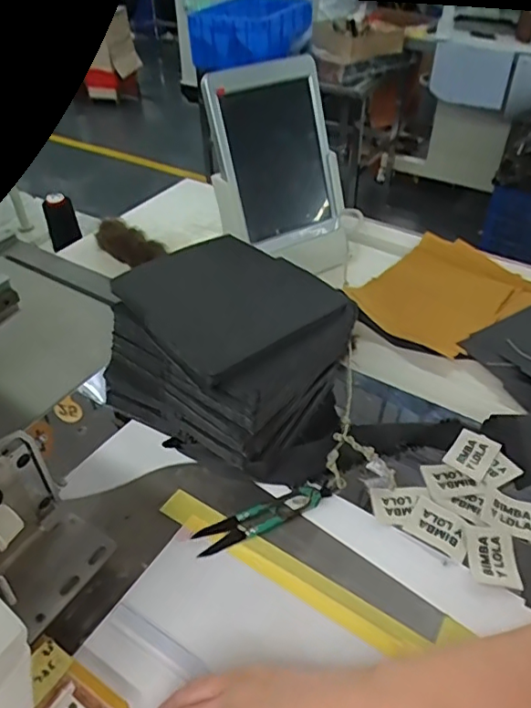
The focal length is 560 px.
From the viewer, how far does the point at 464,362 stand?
1.939 ft

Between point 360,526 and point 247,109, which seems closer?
point 360,526

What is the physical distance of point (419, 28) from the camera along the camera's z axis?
5.817ft

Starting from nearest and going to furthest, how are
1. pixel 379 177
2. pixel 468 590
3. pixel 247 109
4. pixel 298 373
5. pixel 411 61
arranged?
pixel 468 590 → pixel 298 373 → pixel 247 109 → pixel 411 61 → pixel 379 177

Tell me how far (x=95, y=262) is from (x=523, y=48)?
145.5cm

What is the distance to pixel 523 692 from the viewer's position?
304 mm

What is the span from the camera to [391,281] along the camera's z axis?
0.671m

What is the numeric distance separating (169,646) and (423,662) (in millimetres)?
165

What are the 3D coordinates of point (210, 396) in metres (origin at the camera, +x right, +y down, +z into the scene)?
(-0.043, 0.033, 0.436)

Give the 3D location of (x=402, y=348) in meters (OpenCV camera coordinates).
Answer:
(0.150, -0.005, 0.606)

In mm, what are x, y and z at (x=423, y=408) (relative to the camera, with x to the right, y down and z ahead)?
(150, 52, 528)

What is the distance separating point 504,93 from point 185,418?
188.3 centimetres

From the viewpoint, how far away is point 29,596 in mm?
364

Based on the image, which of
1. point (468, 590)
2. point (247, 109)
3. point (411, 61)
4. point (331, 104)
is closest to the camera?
point (468, 590)

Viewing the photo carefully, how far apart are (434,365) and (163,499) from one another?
0.316m

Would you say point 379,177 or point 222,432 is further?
point 379,177

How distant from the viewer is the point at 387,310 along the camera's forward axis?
2.200 ft

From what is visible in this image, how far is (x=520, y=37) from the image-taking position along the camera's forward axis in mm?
1588

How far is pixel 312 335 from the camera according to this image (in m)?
0.455

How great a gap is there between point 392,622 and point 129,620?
0.182 metres

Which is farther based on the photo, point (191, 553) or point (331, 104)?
point (331, 104)

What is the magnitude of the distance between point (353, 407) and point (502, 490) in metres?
0.144

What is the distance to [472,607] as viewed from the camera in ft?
1.288
